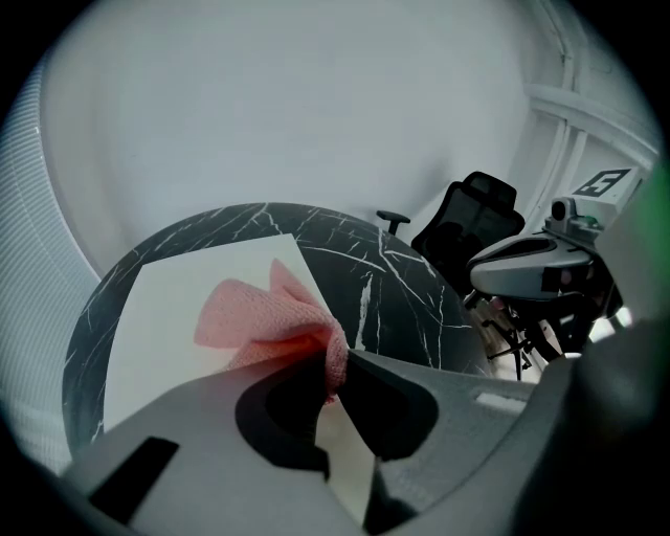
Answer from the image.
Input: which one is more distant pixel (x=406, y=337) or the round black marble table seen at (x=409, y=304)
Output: the round black marble table seen at (x=409, y=304)
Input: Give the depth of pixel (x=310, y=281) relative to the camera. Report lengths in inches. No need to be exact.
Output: 7 inches
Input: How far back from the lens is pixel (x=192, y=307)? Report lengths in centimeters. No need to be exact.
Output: 13 centimeters
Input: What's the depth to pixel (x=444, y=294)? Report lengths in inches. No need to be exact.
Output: 11 inches
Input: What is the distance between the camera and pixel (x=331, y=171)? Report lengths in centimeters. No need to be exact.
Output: 67 centimeters
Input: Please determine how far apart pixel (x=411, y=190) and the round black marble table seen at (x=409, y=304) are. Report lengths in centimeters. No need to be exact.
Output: 87 centimeters
